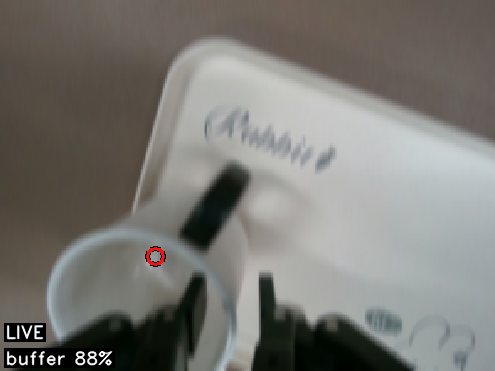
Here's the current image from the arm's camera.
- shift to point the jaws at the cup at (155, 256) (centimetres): 5.9 to the left, 0.8 up
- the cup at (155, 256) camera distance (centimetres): 22.0
